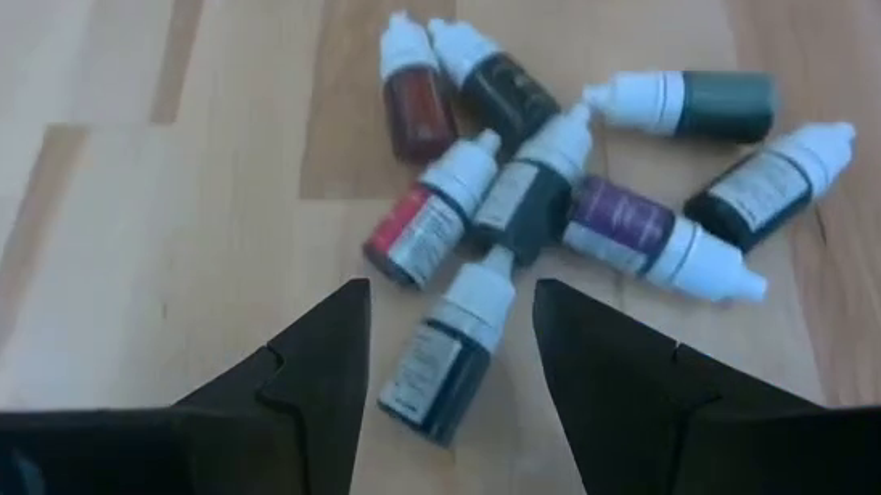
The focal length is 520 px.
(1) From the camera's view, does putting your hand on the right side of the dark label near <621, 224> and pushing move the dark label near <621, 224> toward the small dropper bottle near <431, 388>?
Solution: yes
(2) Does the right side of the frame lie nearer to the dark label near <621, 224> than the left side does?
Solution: yes
